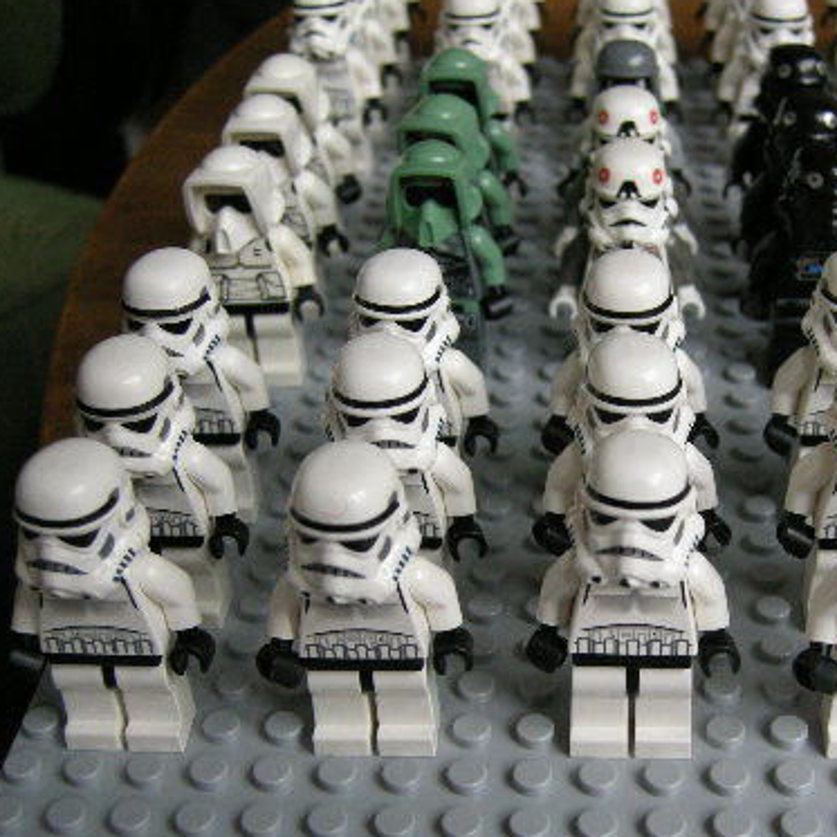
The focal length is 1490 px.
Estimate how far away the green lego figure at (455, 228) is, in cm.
24.9
